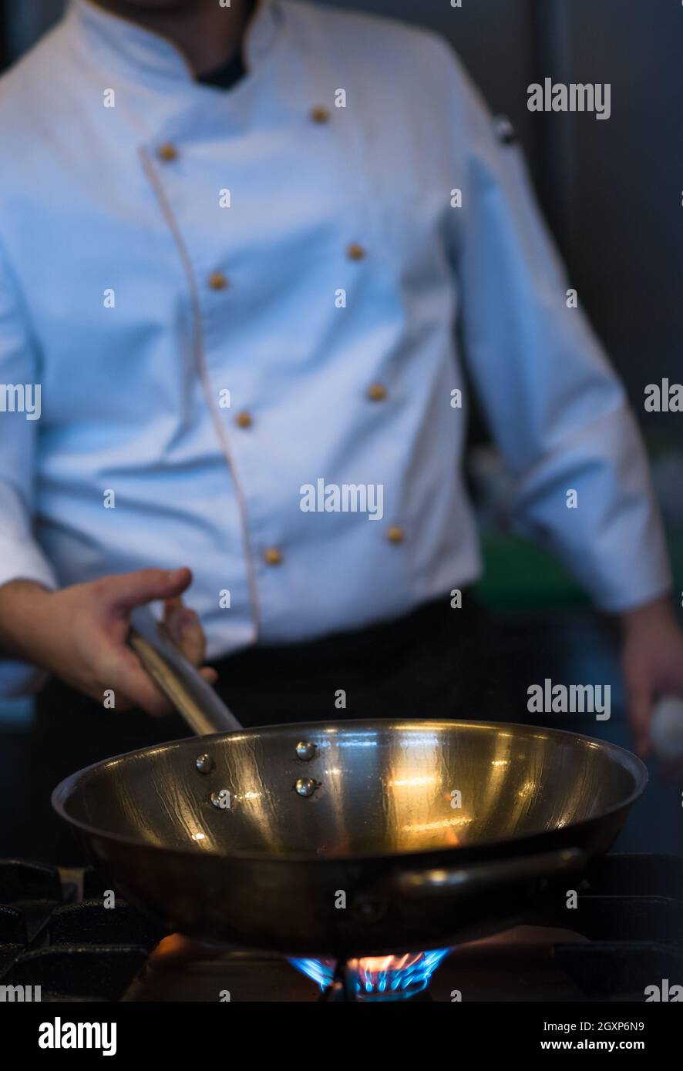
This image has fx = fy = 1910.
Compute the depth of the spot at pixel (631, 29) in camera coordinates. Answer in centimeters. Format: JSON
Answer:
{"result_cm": 207.4}
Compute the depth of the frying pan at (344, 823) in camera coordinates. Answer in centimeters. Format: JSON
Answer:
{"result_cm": 107.3}
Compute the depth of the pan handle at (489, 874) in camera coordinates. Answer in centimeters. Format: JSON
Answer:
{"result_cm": 87.3}
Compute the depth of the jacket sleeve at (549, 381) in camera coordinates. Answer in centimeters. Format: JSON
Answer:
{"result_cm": 156.9}
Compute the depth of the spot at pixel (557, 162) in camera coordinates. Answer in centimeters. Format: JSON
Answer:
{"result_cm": 213.5}
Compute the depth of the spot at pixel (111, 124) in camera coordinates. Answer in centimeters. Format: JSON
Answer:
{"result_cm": 145.1}
